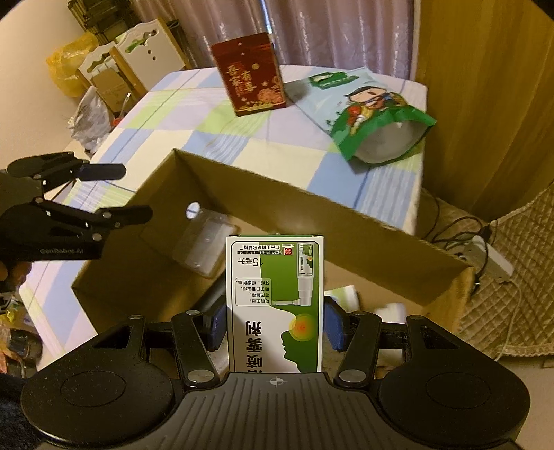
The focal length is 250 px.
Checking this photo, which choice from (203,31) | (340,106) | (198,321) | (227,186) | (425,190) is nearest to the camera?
(198,321)

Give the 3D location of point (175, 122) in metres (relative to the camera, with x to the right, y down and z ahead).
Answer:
(-0.237, -0.276, 0.532)

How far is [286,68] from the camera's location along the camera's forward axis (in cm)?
54.0

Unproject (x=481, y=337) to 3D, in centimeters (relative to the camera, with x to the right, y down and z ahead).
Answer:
(51.5, 24.5, 46.3)

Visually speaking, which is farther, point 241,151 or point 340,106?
point 241,151

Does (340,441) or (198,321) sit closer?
(340,441)

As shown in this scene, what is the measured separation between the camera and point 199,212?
355 mm

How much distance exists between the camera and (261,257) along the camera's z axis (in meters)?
0.117

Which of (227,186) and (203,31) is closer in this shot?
(227,186)

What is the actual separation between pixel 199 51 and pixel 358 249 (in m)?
1.892

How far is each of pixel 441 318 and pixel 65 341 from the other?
1.840 feet

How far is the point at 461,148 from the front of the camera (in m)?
0.536

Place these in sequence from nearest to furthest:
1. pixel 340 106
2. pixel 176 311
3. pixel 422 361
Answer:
1. pixel 422 361
2. pixel 176 311
3. pixel 340 106

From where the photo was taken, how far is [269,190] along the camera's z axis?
9.39 inches

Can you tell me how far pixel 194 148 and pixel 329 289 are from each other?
0.368 meters

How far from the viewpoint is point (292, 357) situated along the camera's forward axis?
0.373ft

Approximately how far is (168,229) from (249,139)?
0.226 m

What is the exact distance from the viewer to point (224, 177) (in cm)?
26.8

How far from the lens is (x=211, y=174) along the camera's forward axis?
0.282 m

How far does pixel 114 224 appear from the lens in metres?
0.170

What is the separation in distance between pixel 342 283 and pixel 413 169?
209 millimetres

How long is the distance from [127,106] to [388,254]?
1.448 m

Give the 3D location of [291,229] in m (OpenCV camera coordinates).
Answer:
(0.017, -0.012, 0.289)
